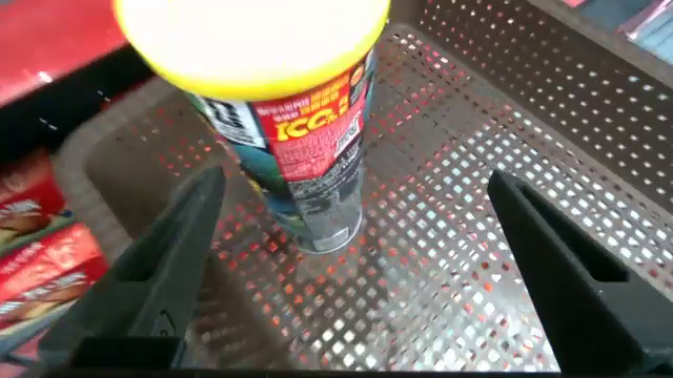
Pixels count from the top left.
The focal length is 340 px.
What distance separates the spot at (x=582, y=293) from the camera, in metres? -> 0.075 m.
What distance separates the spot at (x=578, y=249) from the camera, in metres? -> 0.085 m.
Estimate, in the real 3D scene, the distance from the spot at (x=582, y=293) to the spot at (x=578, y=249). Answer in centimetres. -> 1.4 cm.
